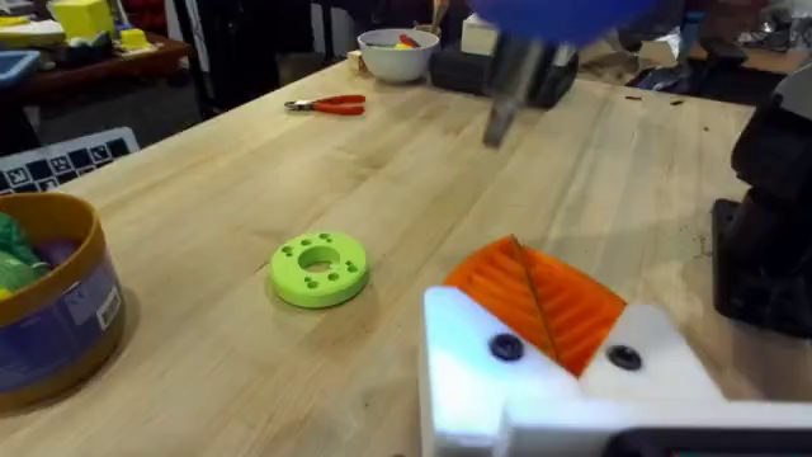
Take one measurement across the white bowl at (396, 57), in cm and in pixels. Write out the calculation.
Physical span ≈ 12.4 cm
Edges: (362, 55), (430, 55)
Span in the image = 430 - 362 = 68 px
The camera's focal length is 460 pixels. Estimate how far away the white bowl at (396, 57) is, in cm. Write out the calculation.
Distance = focal length × physical span / span in the image = 460 × 12.4 / 68 = 83.9 cm
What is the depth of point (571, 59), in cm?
79.9
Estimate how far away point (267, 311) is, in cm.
39.5
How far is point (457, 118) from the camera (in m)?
0.743
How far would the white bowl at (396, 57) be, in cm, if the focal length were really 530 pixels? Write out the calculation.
Distance = focal length × physical span / span in the image = 530 × 12.4 / 68 = 96.6 cm
